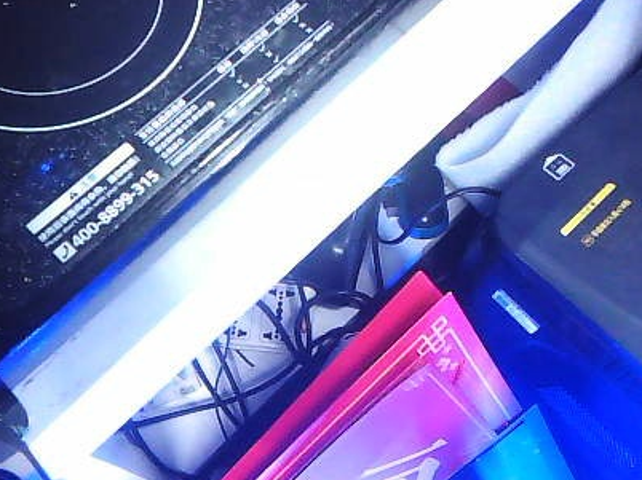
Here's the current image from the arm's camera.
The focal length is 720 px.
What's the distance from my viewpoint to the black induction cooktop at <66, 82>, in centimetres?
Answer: 36.2 cm from the camera.
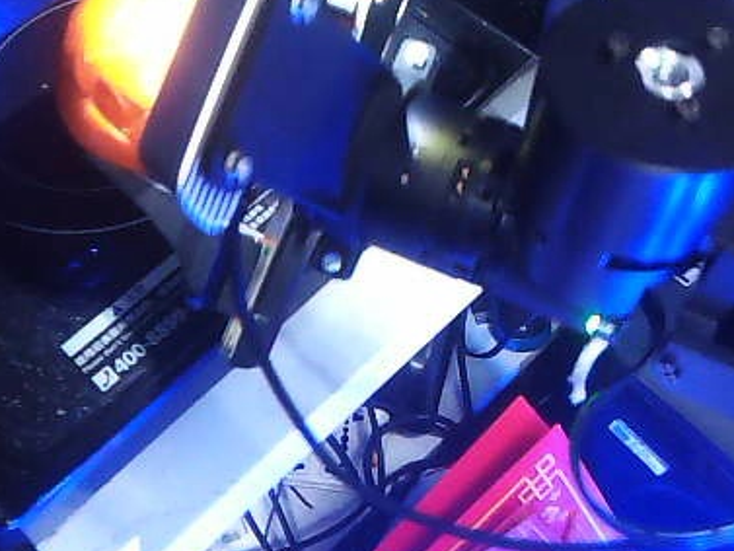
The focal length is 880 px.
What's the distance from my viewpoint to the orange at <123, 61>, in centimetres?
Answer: 30.1 cm from the camera.
